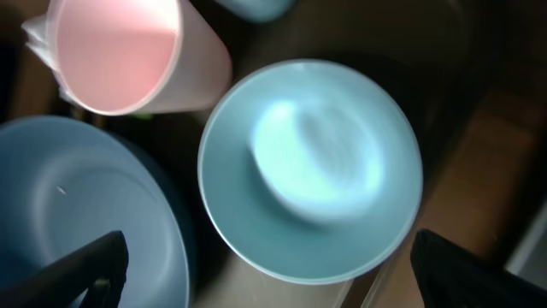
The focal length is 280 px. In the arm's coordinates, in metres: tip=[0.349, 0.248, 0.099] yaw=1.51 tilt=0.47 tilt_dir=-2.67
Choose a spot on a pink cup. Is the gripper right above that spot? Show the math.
Pink cup: at (114, 56)
Spot straight below the gripper: (308, 198)
Offset right in the image ≈ -0.095 m
Offset up in the image ≈ 0.085 m
Image right, in the arm's axes = (cos(yaw), sin(yaw)) = (cos(1.51), sin(1.51)) = (0.061, 0.998)
Image up, in the arm's axes = (-sin(yaw), cos(yaw)) = (-0.998, 0.061)
Move = offset right × image right + offset up × image up = -0.095 × (0.061, 0.998) + 0.085 × (-0.998, 0.061) = (-0.091, -0.090) m
Target = tip + move = (0.349, 0.248) + (-0.091, -0.090) = (0.258, 0.158) m
Length of the move = √((-0.091)² + (-0.090)²) = 0.128 m
Lined up (within 0.02 m)? 0.128 ≥ 0.02, so no
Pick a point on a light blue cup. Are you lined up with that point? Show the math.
Light blue cup: at (308, 251)
Spot straight below the gripper: (308, 198)
Offset right in the image ≈ 0.004 m
Offset up in the image ≈ -0.028 m
Image right, in the arm's axes = (cos(yaw), sin(yaw)) = (cos(1.51), sin(1.51)) = (0.061, 0.998)
Image up, in the arm's axes = (-sin(yaw), cos(yaw)) = (-0.998, 0.061)
Move = offset right × image right + offset up × image up = 0.004 × (0.061, 0.998) + (-0.028) × (-0.998, 0.061) = (0.028, 0.002) m
Target = tip + move = (0.349, 0.248) + (0.028, 0.002) = (0.377, 0.250) m
Length of the move = √(0.028² + 0.002²) = 0.028 m
Lined up (within 0.02 m)? 0.028 ≥ 0.02, so no
